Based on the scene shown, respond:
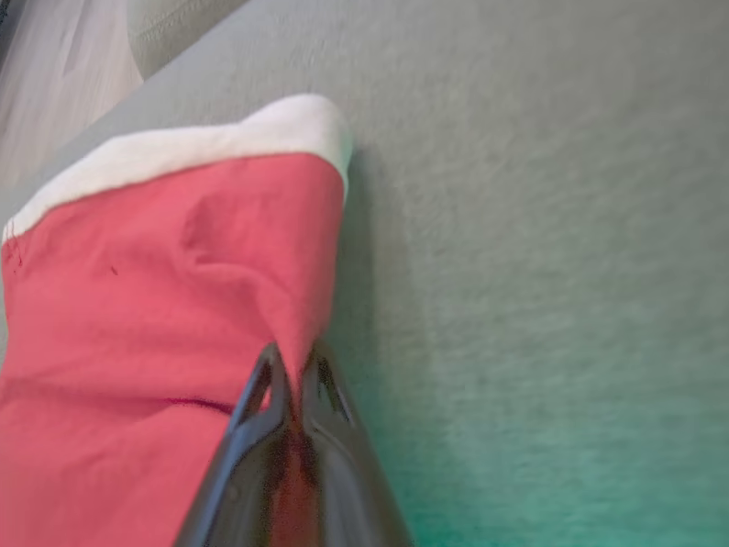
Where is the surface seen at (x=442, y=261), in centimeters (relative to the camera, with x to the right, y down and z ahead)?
(1.9, -0.3, 11.9)

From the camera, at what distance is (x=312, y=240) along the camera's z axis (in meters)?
0.116

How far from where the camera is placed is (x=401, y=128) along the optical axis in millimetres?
142

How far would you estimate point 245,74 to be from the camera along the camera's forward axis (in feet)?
0.658

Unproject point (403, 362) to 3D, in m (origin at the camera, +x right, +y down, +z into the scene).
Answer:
(0.009, 0.022, 0.112)

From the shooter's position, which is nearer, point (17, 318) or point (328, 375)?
point (328, 375)

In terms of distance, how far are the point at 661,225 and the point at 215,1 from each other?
1.288ft

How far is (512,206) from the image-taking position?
4.59 inches

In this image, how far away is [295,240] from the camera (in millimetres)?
115

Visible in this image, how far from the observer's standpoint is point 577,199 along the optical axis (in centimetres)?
11.1

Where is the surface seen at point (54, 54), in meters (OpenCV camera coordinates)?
(-1.205, -0.866, 1.659)

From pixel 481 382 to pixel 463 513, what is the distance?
2.8 cm

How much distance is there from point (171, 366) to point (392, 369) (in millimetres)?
56

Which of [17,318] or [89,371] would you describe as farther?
[17,318]

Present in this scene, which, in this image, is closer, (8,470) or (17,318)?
(8,470)

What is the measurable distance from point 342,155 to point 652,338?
85 millimetres

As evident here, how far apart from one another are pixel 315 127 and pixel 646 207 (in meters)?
0.081

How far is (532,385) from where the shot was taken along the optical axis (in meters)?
0.099

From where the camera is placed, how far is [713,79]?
109mm

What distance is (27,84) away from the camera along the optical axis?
171.1cm

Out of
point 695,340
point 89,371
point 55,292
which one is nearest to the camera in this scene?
point 695,340

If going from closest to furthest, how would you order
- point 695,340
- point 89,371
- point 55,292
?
point 695,340
point 89,371
point 55,292

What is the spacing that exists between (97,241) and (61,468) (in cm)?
7.6
